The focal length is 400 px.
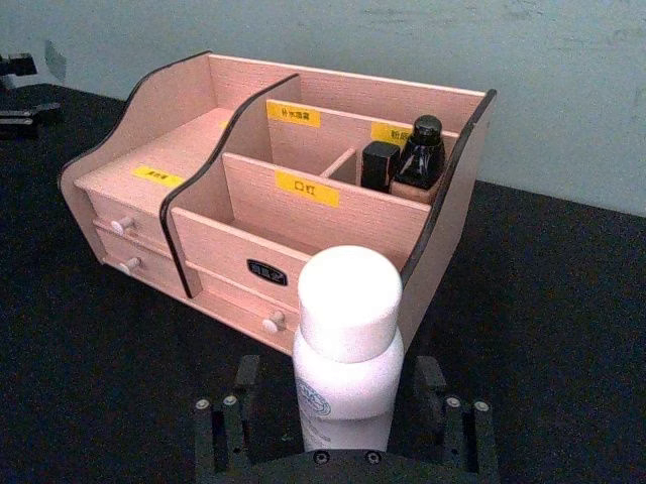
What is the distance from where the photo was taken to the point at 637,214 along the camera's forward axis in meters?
0.400

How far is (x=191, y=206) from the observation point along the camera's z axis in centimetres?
28.3

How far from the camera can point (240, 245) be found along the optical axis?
0.807 feet

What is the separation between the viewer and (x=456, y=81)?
0.409 metres

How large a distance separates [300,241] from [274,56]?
307mm

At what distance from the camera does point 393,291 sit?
0.427 ft

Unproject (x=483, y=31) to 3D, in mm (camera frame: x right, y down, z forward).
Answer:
(154, -199, 371)

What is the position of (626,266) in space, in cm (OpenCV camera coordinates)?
(26.3, 2.1, 33.8)

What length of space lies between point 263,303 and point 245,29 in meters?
0.381

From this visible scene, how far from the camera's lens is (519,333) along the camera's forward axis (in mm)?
290

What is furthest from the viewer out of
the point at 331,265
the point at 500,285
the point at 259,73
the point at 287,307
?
the point at 259,73

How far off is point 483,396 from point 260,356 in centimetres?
15.0

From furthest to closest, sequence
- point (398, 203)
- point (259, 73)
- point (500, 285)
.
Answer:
1. point (259, 73)
2. point (500, 285)
3. point (398, 203)

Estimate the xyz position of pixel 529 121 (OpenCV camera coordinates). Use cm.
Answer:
(21.0, -12.2, 39.7)

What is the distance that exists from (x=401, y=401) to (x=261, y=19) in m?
0.451

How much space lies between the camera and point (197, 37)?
1.768ft

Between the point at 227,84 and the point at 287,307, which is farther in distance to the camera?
the point at 227,84

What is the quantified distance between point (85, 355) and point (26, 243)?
0.175 meters

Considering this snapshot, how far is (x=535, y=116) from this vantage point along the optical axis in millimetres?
392

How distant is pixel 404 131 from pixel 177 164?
0.607 ft

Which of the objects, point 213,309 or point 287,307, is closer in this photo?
point 287,307

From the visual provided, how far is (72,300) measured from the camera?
0.327 m
